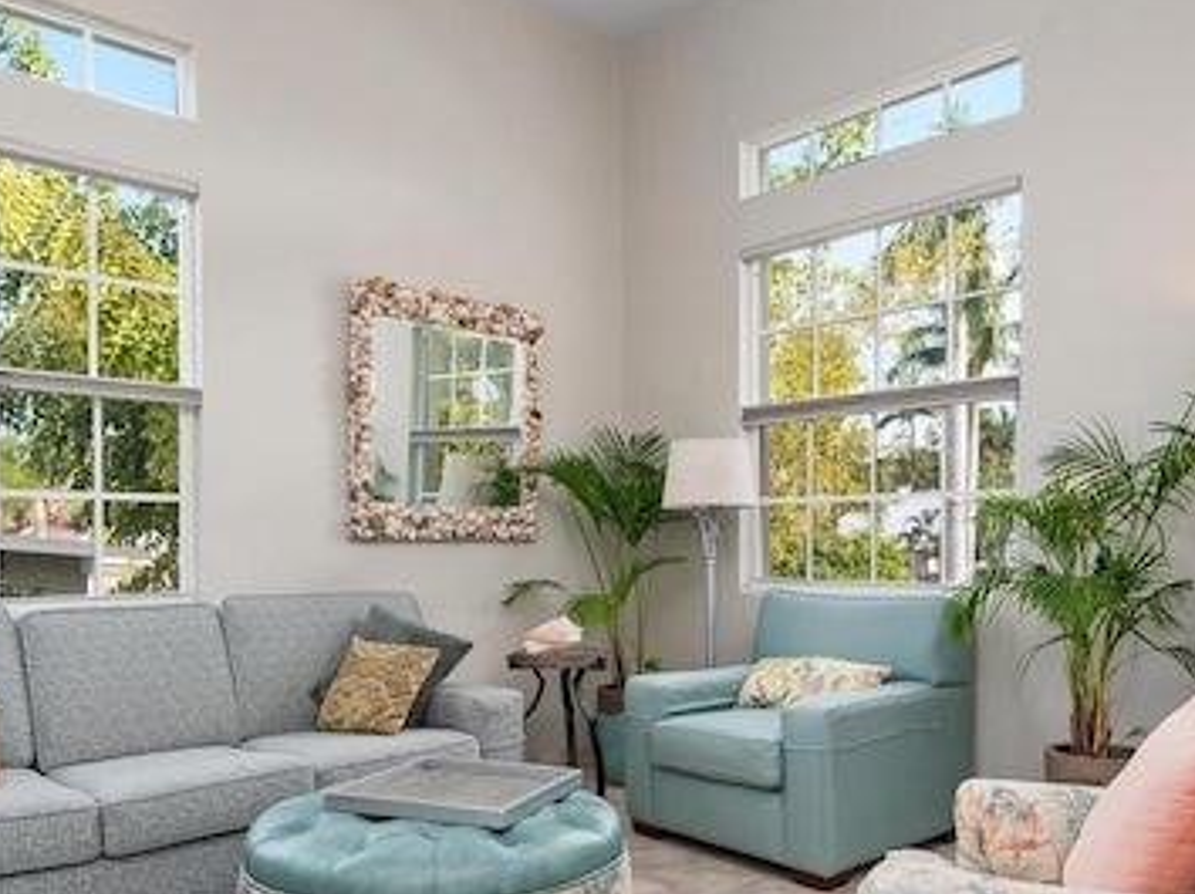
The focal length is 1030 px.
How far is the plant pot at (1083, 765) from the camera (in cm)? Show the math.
Edges: (1043, 757), (1128, 761)
Real size ~ 27.0 cm
Size in pixels = sqrt((1128 - 1043)**2 + (761 - 757)**2) = 85 px
Distance from the camera = focal length * real size / size in pixels = 1030 * 27.0 / 85 = 327.2 cm
